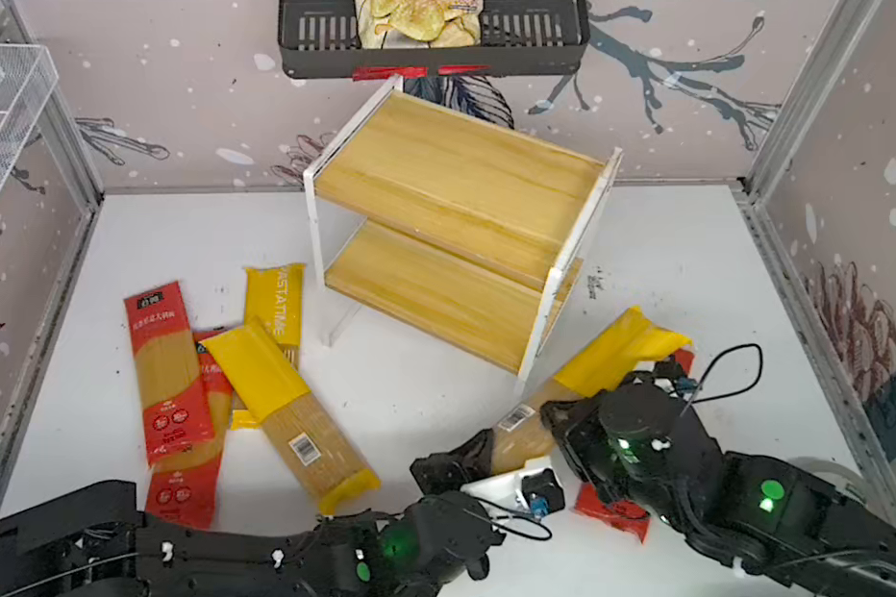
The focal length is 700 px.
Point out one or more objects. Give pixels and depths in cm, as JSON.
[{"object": "wooden two-tier shelf rack", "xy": [461, 230], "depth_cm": 73.7}, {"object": "black wire hanging basket", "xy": [525, 29], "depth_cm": 108.5}]
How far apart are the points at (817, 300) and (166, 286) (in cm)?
102.9
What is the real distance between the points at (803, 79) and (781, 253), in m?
0.293
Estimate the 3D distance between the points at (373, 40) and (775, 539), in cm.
68.6
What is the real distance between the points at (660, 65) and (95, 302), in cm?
96.4
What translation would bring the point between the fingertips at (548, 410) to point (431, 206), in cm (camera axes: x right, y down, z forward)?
-12.8, -22.3, -0.2
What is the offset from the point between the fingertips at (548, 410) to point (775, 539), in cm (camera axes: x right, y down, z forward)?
10.4, 3.2, -25.9
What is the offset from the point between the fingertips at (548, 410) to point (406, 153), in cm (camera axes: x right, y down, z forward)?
-15.4, -28.8, 5.2
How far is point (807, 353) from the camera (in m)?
1.032
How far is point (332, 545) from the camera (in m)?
0.586
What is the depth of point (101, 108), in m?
1.150
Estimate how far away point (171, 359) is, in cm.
98.6
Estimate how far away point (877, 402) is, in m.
0.983
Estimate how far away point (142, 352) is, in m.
1.011
